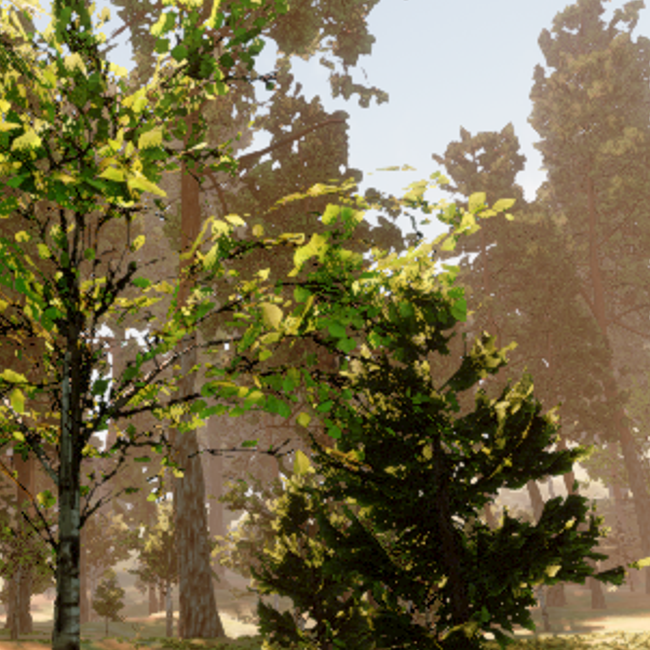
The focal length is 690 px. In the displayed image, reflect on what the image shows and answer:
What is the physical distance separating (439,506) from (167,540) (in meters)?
30.8

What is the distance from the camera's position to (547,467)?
10652 mm

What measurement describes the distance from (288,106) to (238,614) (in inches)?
1536

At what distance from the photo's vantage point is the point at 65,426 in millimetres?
7963

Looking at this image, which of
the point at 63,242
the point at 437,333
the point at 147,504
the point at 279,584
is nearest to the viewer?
the point at 63,242

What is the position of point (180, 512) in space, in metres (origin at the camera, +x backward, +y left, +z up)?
(-28.21, 6.25, -8.10)

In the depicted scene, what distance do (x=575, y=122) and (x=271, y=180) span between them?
3240cm

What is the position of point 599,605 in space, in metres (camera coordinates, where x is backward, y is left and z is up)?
(-44.56, -17.01, -17.98)

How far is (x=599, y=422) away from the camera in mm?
49431

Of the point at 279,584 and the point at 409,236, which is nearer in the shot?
the point at 279,584

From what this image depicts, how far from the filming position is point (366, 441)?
11253 millimetres

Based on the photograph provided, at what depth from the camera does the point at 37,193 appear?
5766mm

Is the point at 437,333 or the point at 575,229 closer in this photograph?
the point at 437,333

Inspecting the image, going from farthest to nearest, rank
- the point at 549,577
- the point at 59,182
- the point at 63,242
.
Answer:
the point at 549,577 → the point at 63,242 → the point at 59,182

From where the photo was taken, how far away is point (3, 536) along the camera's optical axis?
26.3 metres

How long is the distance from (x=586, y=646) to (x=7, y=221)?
29725 mm

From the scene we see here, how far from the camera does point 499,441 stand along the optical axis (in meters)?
9.92

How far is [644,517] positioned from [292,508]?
4222 cm

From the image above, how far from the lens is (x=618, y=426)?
53.0 meters

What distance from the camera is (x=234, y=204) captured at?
135 feet

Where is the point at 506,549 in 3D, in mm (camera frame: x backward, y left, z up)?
(-9646, -2441, -3145)

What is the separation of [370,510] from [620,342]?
205 feet

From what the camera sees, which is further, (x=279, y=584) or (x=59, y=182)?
(x=279, y=584)
